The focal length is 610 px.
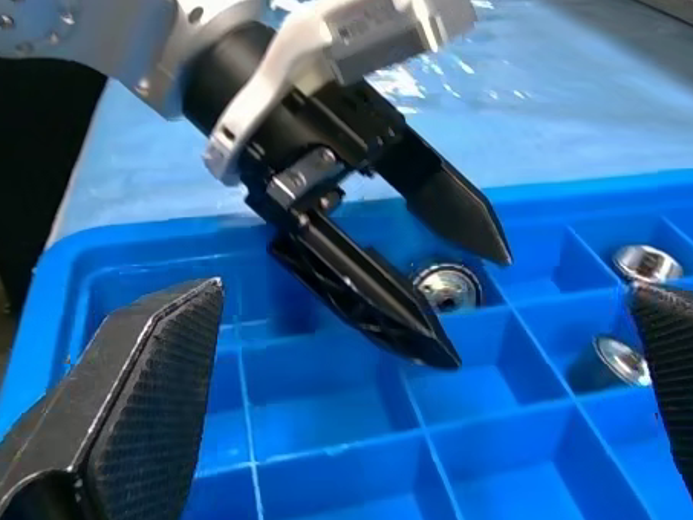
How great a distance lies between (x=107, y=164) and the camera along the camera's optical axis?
39.5 cm

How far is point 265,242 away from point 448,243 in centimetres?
7.6

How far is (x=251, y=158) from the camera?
0.205 meters

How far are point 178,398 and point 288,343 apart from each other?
0.440 ft

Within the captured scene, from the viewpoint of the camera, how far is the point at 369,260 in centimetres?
20.1

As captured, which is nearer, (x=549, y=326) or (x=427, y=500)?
(x=427, y=500)

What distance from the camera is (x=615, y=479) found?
18.0 centimetres

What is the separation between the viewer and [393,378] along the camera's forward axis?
0.717 ft

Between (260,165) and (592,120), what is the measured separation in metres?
0.365

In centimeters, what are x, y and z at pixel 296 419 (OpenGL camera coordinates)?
(-1.9, -5.8, -22.1)

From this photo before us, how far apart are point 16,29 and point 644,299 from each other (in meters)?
0.207

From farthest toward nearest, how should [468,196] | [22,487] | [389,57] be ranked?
[468,196] → [389,57] → [22,487]

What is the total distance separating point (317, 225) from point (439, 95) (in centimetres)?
34.4

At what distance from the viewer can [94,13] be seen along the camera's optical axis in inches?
7.96

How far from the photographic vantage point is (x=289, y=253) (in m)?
0.215

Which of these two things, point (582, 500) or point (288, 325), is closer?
point (582, 500)

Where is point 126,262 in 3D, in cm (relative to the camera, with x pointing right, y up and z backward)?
(-8.2, -0.1, -22.5)

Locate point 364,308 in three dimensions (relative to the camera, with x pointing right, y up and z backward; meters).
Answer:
(0.006, -0.016, -0.200)

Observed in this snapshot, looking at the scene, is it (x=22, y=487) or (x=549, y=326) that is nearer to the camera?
(x=22, y=487)

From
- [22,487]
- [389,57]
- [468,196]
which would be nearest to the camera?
[22,487]

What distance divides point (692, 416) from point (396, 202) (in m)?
0.177

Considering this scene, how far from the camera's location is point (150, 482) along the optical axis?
0.238 ft

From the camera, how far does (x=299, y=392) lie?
0.743 feet
